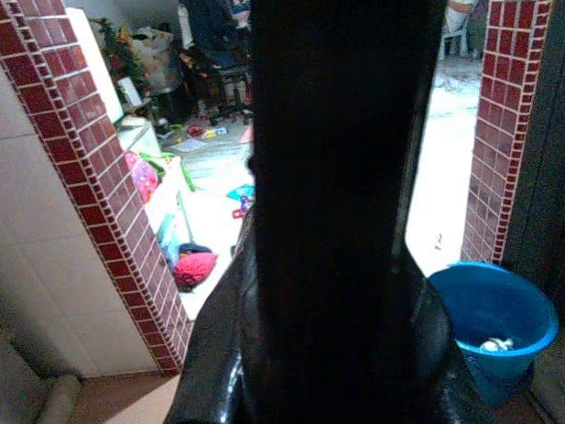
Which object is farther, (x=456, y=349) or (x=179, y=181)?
(x=179, y=181)

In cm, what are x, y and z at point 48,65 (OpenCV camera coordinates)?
(-41.2, -25.8, 65.6)

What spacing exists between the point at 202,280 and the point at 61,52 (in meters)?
0.887

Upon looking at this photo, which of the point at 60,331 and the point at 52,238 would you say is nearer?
the point at 52,238

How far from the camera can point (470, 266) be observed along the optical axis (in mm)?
894

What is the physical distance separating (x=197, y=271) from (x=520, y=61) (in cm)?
111.9

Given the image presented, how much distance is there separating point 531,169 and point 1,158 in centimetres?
107.0

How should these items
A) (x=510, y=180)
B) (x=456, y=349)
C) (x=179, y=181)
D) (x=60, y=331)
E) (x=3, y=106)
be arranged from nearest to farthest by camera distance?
(x=456, y=349) → (x=3, y=106) → (x=510, y=180) → (x=60, y=331) → (x=179, y=181)

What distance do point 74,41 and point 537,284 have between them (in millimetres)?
1187

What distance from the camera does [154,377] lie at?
3.481 feet

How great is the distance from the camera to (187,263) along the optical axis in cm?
137.5

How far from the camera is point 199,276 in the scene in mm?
1350

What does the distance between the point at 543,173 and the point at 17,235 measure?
1.141 metres

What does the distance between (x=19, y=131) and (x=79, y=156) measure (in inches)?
4.36

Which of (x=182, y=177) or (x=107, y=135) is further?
(x=182, y=177)

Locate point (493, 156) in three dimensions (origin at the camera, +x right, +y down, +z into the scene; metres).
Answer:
(0.478, -0.127, 0.845)

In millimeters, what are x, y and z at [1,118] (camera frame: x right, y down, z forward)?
(-519, -172, 688)

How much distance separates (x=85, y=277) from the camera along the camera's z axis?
0.884 m

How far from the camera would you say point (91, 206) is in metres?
0.776

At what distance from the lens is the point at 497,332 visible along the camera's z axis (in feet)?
2.983

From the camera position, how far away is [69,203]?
2.542 ft

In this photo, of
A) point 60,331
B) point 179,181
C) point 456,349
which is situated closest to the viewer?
point 456,349

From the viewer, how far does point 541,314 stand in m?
0.774
